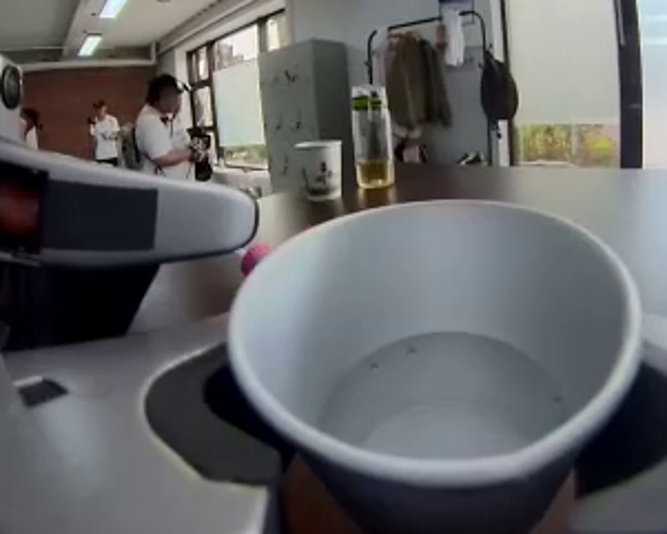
**Question:** Point [147, 209] and point [304, 85]: distance? Measure in cm. Round it.
**Answer:** 303

**Question:** Point [317, 78] and point [329, 147]: distance? Measure in cm. Round it.
**Answer:** 256

**Question:** Point [193, 249] and point [661, 278]: distance? Measure in cm. Round it.
**Answer:** 28

**Question:** Would you say point [661, 278] or point [193, 249] is farther from the camera?
**Answer:** point [661, 278]

